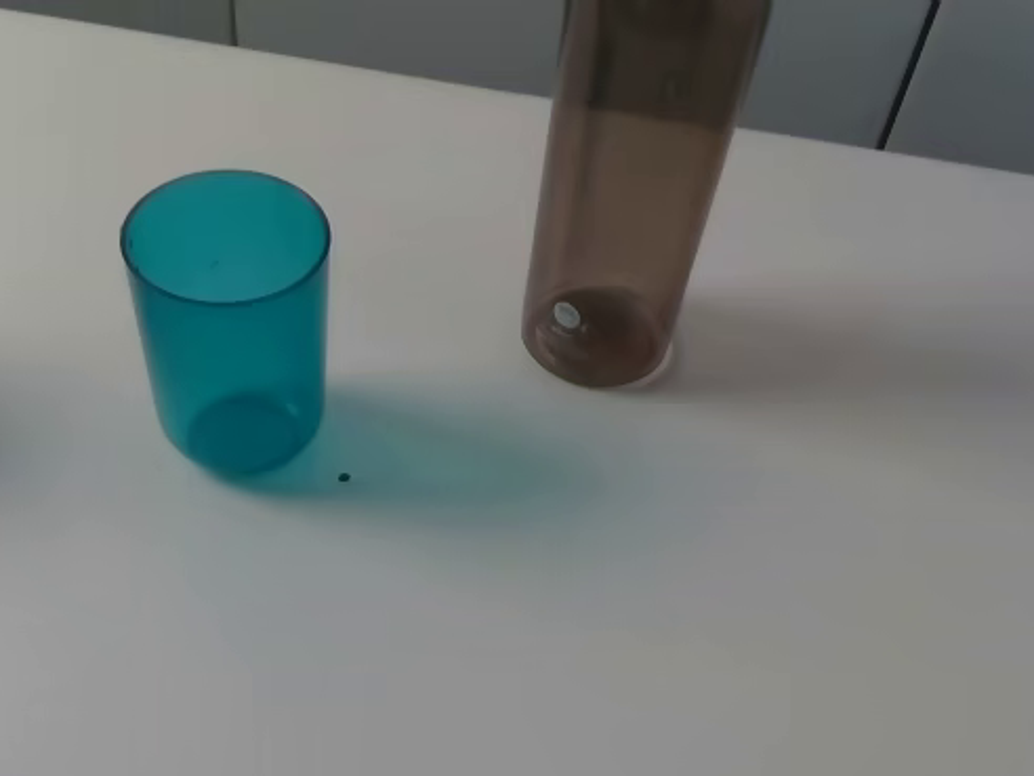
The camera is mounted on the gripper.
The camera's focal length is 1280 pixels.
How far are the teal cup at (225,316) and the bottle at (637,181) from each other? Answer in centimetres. 15.2 cm
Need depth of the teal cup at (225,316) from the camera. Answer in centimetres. 41.2 cm
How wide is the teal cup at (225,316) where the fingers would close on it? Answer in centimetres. 6.4 cm
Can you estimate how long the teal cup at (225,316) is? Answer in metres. 0.111 m
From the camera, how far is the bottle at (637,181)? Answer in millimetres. 446 mm
